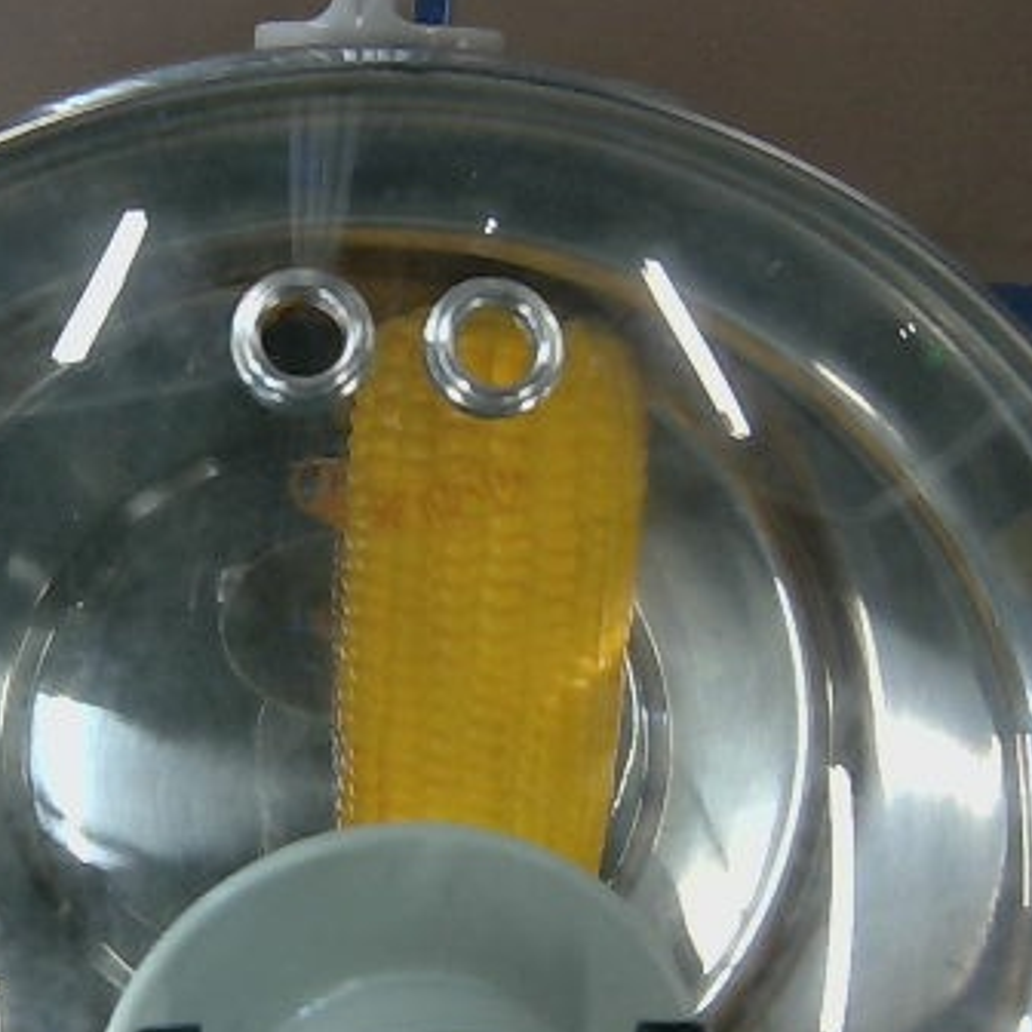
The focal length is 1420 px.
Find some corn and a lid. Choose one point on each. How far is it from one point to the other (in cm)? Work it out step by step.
Corn: pixel (492, 529), depth ≈ 22.7 cm
Lid: pixel (293, 440), depth ≈ 26.9 cm
Offset across the image ≈ 3.7 cm
Depth offset = 26.9 - 22.7 = 4.2 cm
Distance = √(offset across the image² + depth offset²) = √(3.7² + 4.2²) = 5.6 cm
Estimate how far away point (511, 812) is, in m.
0.239
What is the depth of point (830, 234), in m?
0.197
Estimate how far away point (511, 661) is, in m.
0.233
